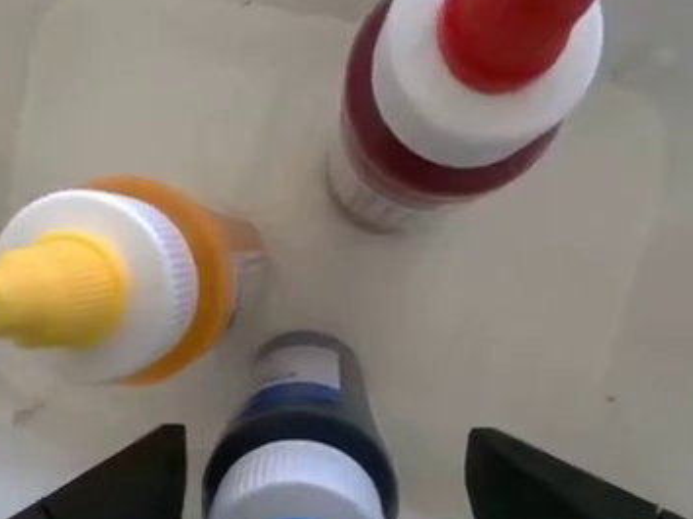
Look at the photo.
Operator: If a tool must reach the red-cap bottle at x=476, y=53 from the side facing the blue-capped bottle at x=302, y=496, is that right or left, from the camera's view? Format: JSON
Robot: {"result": "left"}
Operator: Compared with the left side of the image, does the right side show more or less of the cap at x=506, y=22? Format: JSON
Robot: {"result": "more"}
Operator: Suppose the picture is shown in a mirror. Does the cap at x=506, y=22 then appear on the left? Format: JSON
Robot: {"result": "yes"}
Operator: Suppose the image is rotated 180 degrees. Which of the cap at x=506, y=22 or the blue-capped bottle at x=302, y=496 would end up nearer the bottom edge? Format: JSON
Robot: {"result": "the cap"}
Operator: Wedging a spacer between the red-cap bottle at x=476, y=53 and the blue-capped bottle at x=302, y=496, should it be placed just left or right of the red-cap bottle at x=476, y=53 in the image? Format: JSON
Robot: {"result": "left"}
